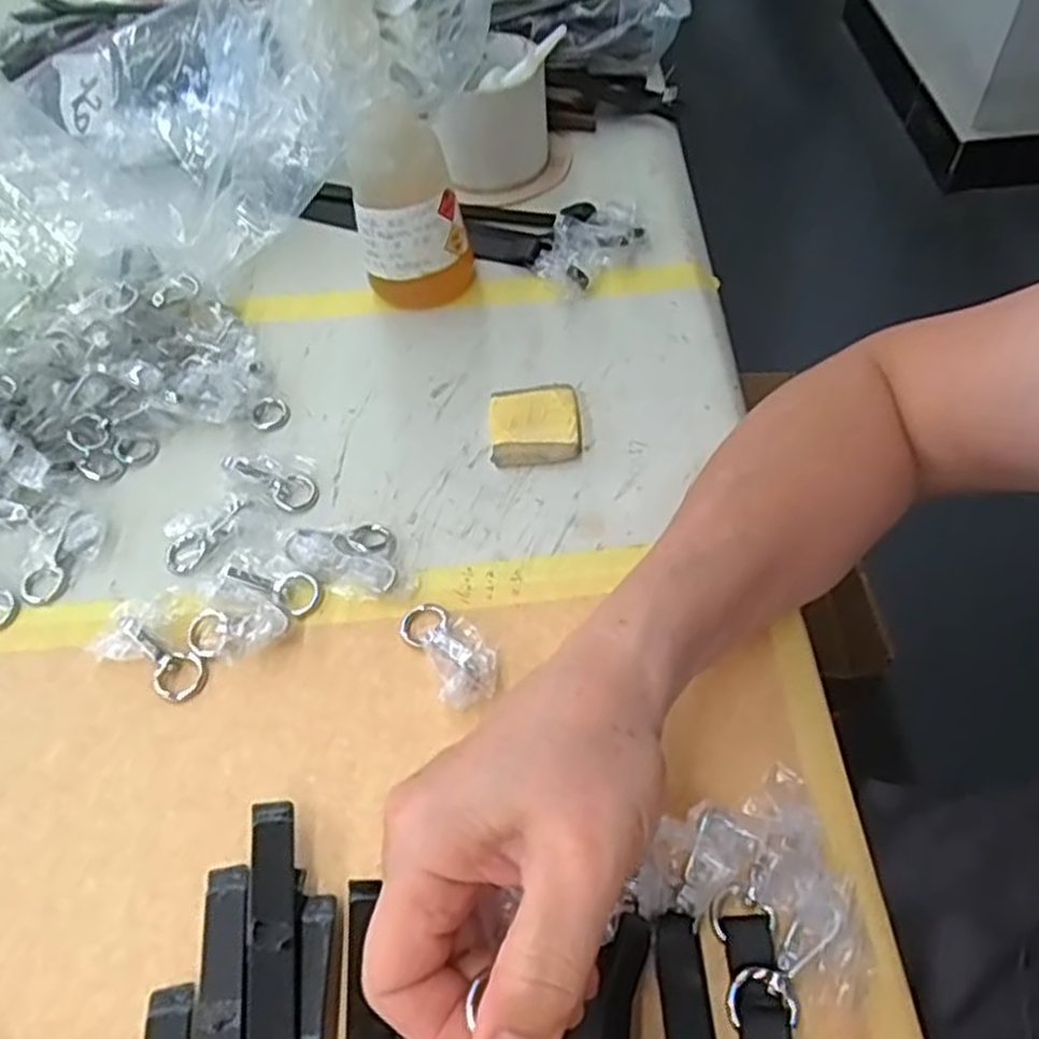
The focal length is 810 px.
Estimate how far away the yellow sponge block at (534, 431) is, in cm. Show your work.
Endpoints: (488, 426), (581, 426)
Physical span ≈ 5.0 cm
Apparent span = 581 − 488 = 93 px
Distance from the camera = focal length × physical span / apparent span = 810 × 5.0 / 93 = 43.5 cm
